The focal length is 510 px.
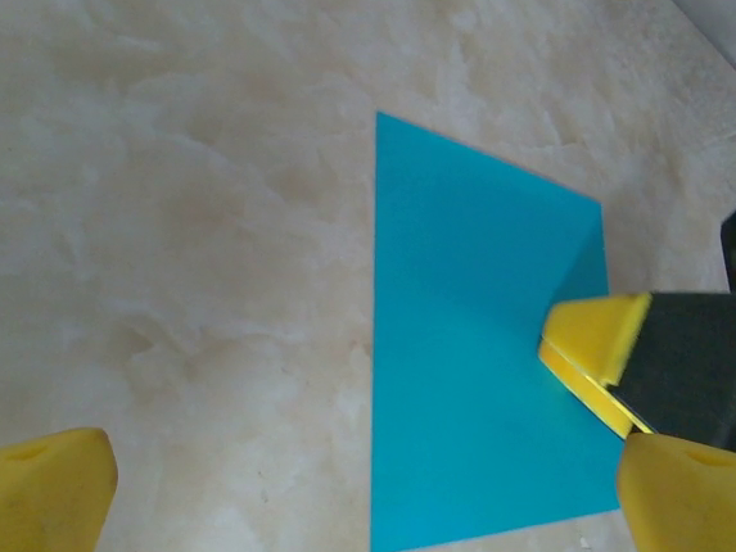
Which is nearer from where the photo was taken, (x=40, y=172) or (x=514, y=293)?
(x=40, y=172)

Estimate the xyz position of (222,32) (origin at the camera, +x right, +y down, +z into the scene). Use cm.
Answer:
(-5.9, -9.9, 20.3)

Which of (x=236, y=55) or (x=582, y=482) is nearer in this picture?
(x=236, y=55)

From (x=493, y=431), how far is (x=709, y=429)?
11.1 cm

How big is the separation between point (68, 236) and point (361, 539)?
15.3 cm

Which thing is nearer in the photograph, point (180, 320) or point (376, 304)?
point (180, 320)

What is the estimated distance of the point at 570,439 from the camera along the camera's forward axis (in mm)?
285

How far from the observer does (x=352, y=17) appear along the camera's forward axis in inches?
9.76

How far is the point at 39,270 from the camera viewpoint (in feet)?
0.49

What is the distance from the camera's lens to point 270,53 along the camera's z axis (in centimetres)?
21.5

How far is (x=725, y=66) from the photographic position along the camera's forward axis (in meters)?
0.59

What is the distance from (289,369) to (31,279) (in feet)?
0.30

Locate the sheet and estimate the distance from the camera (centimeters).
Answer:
(473, 344), 25.3 centimeters

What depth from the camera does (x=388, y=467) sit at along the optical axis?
21.0cm

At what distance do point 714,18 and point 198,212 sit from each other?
68.8cm

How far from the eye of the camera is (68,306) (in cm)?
15.3

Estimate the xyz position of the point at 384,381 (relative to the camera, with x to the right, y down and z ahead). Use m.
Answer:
(0.007, 0.045, 0.217)

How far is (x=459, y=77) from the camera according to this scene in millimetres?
288
